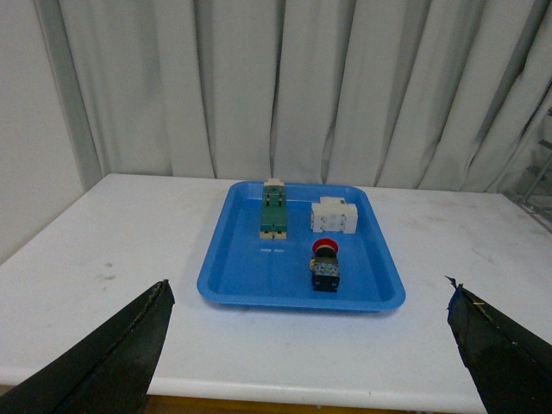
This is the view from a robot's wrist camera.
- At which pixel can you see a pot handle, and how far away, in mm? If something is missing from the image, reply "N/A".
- N/A
- The button or the spot at pixel <441, 243>, farther from camera? Answer in a sentence. If something is missing from the image, reply "N/A".
- As for the button and the spot at pixel <441, 243>, the farther away is the spot at pixel <441, 243>.
